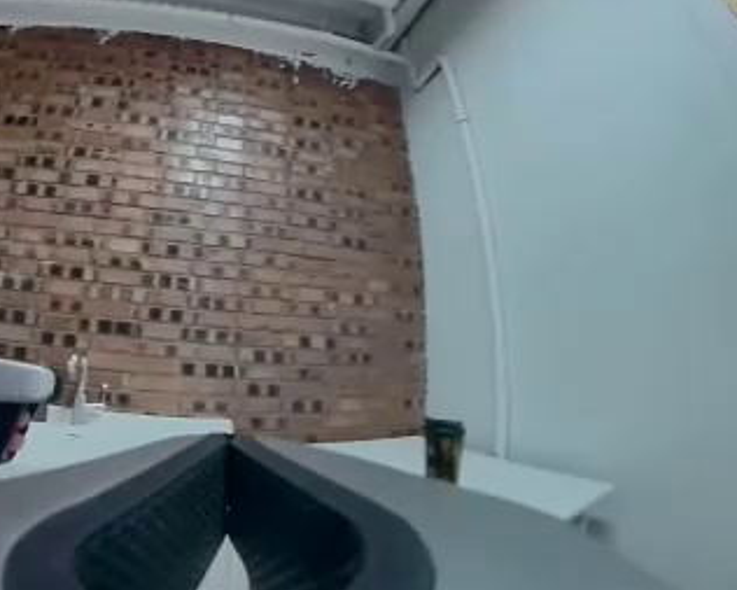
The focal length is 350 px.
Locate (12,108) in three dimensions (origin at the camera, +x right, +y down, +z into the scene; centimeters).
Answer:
(-134.1, -75.0, 78.6)

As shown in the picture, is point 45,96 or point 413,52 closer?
point 45,96

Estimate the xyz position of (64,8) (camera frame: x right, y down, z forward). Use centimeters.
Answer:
(-123.6, -131.4, 85.8)

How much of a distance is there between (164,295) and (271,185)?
617 millimetres

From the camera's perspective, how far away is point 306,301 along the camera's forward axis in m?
1.348

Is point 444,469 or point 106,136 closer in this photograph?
point 444,469

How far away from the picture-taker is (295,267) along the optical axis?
134.3cm

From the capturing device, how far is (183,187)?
1146 mm

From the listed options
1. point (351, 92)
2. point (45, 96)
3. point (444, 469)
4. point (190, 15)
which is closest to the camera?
point (444, 469)

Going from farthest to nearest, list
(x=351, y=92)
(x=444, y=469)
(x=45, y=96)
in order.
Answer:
(x=351, y=92), (x=45, y=96), (x=444, y=469)

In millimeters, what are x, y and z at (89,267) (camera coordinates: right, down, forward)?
(-927, -81, 934)

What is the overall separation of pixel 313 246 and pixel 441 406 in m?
0.833

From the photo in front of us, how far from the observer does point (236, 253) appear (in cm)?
122.6

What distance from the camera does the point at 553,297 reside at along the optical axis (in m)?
1.119

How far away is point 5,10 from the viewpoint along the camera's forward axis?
0.714 metres

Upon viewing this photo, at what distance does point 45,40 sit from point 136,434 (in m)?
1.735

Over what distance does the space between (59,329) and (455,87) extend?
184.0cm

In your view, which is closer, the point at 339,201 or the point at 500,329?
the point at 500,329

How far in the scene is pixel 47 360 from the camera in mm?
826

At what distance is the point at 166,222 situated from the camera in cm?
109.9

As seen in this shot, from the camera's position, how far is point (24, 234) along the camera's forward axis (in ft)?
2.654

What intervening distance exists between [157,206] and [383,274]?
3.169 feet

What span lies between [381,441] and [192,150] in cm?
136.7
